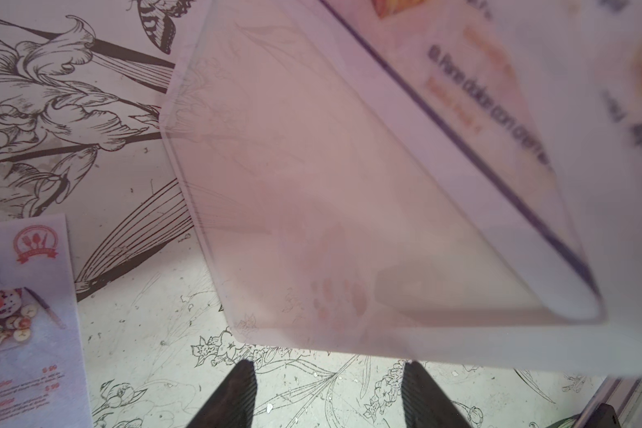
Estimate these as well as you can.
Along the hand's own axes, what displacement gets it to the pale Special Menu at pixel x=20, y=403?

Left by 17.9 centimetres, down by 7.2 centimetres, forward by 3.4 centimetres.

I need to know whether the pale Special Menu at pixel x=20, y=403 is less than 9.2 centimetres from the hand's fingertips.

No.

